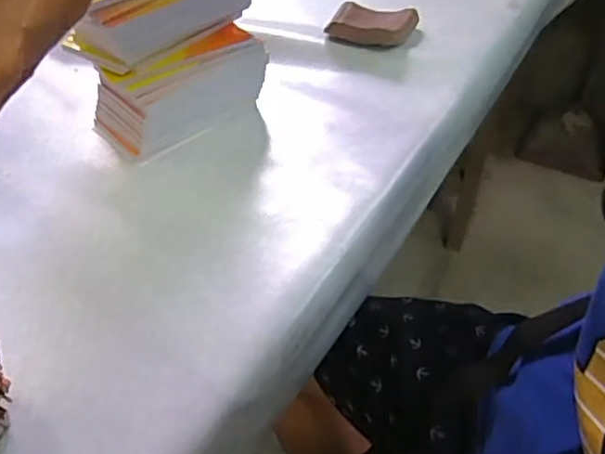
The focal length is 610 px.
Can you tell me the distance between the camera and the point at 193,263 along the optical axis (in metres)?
0.439

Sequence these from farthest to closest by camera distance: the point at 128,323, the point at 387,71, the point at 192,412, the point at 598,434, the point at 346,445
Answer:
the point at 346,445 → the point at 387,71 → the point at 128,323 → the point at 192,412 → the point at 598,434

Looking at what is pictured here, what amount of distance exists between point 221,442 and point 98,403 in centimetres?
7.6

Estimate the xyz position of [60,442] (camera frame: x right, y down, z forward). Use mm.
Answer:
(-136, 120, 342)

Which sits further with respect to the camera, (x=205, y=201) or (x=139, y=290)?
(x=205, y=201)

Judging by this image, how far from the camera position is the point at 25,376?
372 millimetres

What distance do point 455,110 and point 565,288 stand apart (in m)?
1.130

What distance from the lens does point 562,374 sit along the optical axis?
1.304 feet

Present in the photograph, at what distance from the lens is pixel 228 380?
0.378 metres

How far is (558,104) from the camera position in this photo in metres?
1.909

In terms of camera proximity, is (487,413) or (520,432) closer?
(520,432)

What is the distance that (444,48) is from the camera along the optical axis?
2.150 ft

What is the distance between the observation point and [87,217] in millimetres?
468

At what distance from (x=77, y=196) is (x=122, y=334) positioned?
0.145 meters

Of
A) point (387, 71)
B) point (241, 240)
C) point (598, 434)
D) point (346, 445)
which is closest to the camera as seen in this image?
point (598, 434)

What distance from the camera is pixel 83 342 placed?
1.285 ft

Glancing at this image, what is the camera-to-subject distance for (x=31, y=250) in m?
0.446

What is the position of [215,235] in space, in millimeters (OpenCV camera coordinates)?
(-67, 6, 462)

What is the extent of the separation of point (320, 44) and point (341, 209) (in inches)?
9.73

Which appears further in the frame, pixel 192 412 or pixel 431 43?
pixel 431 43

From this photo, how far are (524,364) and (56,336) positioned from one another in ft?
1.041

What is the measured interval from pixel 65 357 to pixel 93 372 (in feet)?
0.079

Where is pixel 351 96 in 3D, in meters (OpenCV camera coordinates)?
(0.046, -0.126, 0.586)
